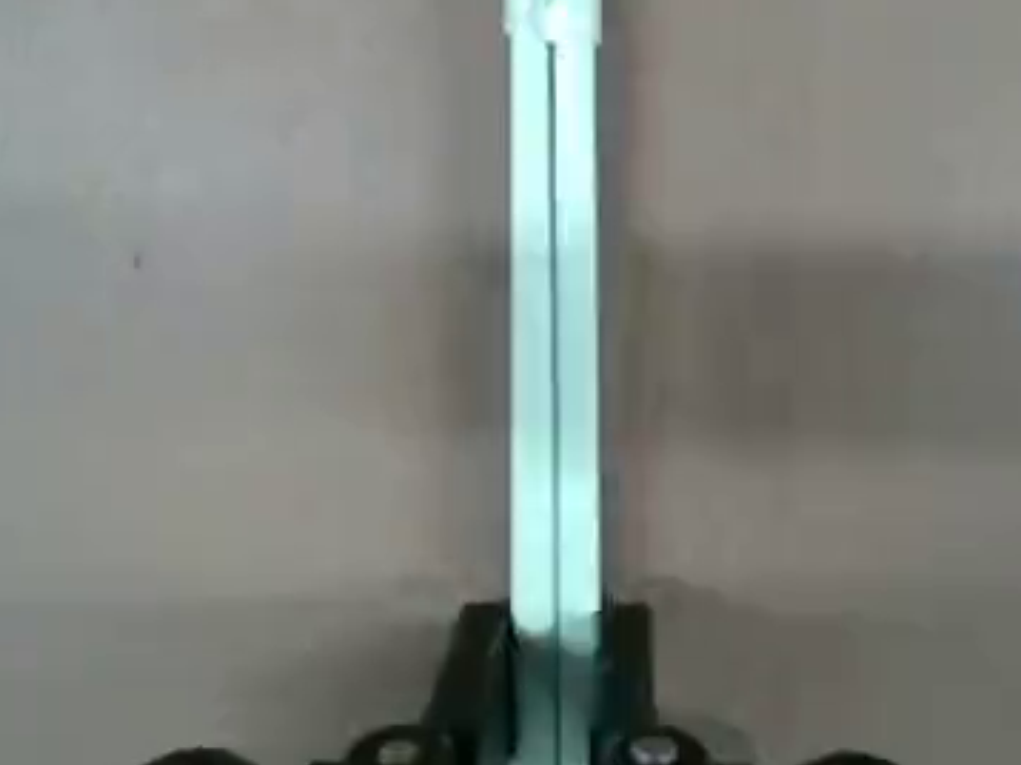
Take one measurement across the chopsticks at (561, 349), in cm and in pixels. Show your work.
True size ≈ 1.2 cm
Edges: (510, 349), (599, 349)
Size in the image = 599 − 510 = 89 px
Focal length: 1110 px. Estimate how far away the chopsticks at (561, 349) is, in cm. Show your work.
Depth = focal length × true size ÷ size in the image = 1110 × 1.2 ÷ 89 = 15.0 cm
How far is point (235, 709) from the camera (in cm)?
17.2
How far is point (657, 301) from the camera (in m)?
0.171
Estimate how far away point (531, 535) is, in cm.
15.3
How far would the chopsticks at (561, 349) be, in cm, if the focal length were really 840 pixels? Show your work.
Depth = focal length × true size ÷ size in the image = 840 × 1.2 ÷ 89 = 11.3 cm
